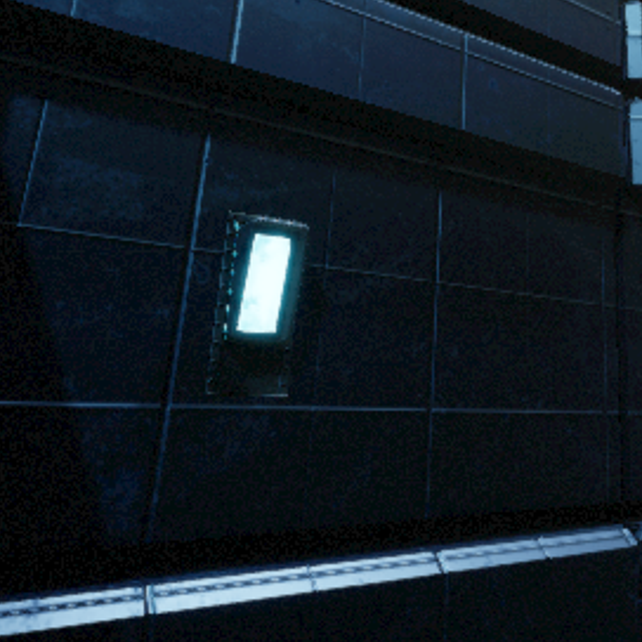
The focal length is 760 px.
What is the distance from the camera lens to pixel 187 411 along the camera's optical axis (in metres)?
4.02

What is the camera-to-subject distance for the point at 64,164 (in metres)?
3.80

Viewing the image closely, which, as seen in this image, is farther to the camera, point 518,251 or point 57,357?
point 518,251

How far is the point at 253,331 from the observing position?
13.4ft

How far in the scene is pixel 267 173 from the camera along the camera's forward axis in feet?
13.9

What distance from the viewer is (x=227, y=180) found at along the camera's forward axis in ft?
13.6

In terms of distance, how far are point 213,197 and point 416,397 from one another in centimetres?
164

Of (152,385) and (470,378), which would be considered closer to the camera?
(152,385)

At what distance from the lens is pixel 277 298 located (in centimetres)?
413

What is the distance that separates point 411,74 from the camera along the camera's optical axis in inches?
175

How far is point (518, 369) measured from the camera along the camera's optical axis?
4.96 m

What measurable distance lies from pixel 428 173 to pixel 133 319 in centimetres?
193

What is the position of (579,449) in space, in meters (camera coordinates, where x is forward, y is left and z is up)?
(5.16, -1.75, -0.86)

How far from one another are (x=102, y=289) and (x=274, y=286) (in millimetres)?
791

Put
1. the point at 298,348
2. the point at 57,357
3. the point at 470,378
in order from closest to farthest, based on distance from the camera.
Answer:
1. the point at 57,357
2. the point at 298,348
3. the point at 470,378

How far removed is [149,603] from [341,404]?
1231mm

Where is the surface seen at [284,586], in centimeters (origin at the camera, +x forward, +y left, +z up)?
(401, 12, -118)

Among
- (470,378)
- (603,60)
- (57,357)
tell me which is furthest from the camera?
(603,60)

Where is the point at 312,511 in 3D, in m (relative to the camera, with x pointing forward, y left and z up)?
(4.29, 0.00, -0.93)

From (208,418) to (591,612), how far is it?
2.64 meters

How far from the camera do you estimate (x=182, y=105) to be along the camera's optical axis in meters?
4.05

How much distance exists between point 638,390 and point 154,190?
368cm

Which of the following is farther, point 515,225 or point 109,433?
point 515,225
